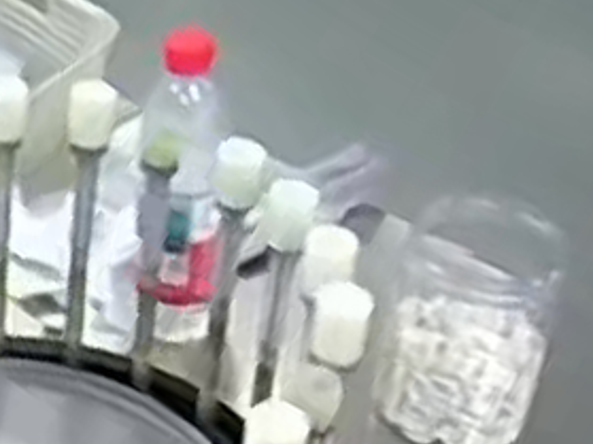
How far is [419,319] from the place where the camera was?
1.015 m

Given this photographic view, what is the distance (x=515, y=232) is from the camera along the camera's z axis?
1.024 meters

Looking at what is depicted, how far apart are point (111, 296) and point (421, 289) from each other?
21.4cm

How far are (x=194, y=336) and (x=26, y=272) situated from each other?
13.6 centimetres

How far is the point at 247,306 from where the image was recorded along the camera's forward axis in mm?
1089

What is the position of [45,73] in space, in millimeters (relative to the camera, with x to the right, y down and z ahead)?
(-224, -133, 1364)

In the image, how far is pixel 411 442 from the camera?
39.87 inches

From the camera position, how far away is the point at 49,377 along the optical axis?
1009mm

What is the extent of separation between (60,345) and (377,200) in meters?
0.341

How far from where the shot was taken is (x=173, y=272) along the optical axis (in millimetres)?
1038

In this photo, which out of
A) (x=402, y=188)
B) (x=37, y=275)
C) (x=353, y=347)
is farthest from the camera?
(x=402, y=188)

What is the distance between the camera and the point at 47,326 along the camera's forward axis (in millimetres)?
1076

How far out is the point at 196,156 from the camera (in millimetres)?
999

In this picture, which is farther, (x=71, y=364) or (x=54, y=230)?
(x=54, y=230)

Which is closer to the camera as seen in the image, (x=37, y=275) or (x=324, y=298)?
(x=324, y=298)

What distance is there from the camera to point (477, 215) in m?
1.039

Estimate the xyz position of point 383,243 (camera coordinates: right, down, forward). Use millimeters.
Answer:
(69, 17, 1235)

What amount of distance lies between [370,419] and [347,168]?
283 mm

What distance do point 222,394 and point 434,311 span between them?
0.149 meters

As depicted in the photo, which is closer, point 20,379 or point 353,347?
point 353,347

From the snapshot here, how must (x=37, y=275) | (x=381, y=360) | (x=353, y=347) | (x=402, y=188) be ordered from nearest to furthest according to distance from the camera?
(x=353, y=347) < (x=381, y=360) < (x=37, y=275) < (x=402, y=188)

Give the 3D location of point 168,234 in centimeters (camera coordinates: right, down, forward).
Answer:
(-8.4, 0.8, 101.7)

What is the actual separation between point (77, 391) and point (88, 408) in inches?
0.52
